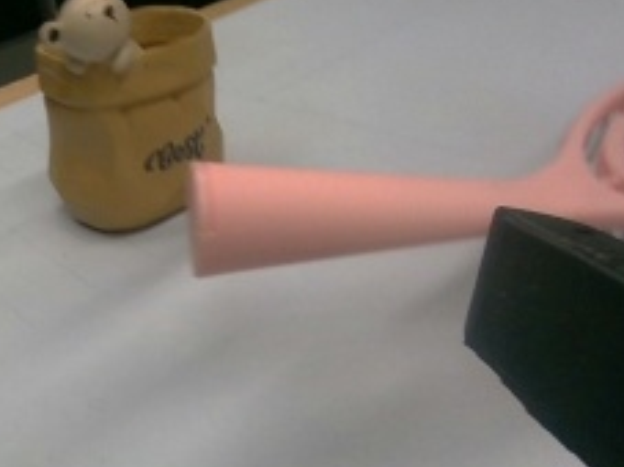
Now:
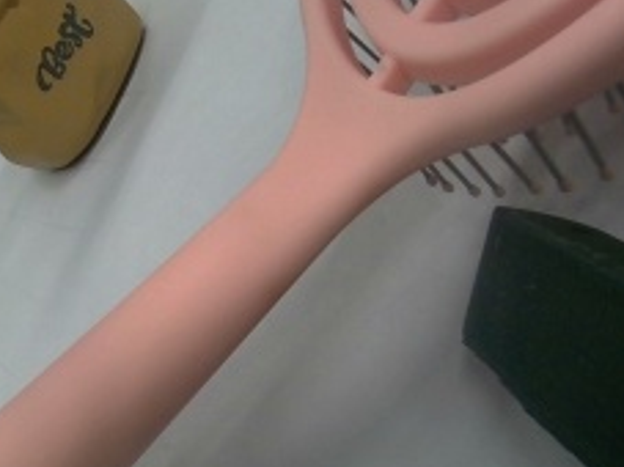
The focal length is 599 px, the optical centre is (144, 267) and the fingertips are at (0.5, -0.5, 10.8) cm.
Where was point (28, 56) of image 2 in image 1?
[156, 138]
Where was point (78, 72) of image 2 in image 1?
[174, 176]
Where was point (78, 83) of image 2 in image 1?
[168, 183]
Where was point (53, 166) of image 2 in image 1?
[85, 220]
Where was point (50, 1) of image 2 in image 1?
[194, 115]
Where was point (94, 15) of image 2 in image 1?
[209, 146]
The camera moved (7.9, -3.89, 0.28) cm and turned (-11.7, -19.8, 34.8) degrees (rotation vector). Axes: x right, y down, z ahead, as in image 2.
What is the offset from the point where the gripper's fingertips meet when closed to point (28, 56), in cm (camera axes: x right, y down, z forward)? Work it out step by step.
Same point in image 1: (156, 138)
Lens distortion: small
Without the rotation = (156, 138) rotated by (11.7, 19.8, -34.8) degrees = (241, -47)
Parallax in x = 241 − 28 = 213 px
Pixels from centre = 241 − 144 = 97 px
Depth = (focal length × move right − pixels from centre × move ahead) ÷ parallax = (599 × 7.9 − 97 × 0.28) ÷ 213 = (4732.1 − 27.16) ÷ 213 = 4704.94 ÷ 213 = 22.1 cm
Right of the camera = (x − centre x) × depth ÷ focal length = (28 − 144) × 22.1 ÷ 599 = -4.3 cm
Down from the camera = (y − centre y) × depth ÷ focal length = (56 − 267) × 22.1 ÷ 599 = -7.8 cm
From the fingertips = (right, down, depth) − fingertips = (-4.3, -7.8, 22.1) − (0.5, -0.5, 10.8) = (-4.8, -7.3, 11.3) cm
Between the fingers? no
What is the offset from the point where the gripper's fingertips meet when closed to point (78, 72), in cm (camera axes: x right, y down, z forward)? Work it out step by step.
Same point in image 1: (174, 176)
Lens distortion: small
Without the rotation = (174, 176) rotated by (11.7, 19.8, -34.8) degrees = (282, -26)
Parallax in x = 282 − 78 = 204 px
Pixels from centre = 282 − 144 = 138 px
Depth = (focal length × move right − pixels from centre × move ahead) ÷ parallax = (599 × 7.9 − 138 × 0.28) ÷ 204 = (4732.1 − 38.64) ÷ 204 = 4693.46 ÷ 204 = 23.0 cm
Right of the camera = (x − centre x) × depth ÷ focal length = (78 − 144) × 23.0 ÷ 599 = -2.5 cm
Down from the camera = (y − centre y) × depth ÷ focal length = (72 − 267) × 23.0 ÷ 599 = -7.5 cm
From the fingertips = (right, down, depth) − fingertips = (-2.5, -7.5, 23.0) − (0.5, -0.5, 10.8) = (-3.0, -7.0, 12.2) cm
Between the fingers? no
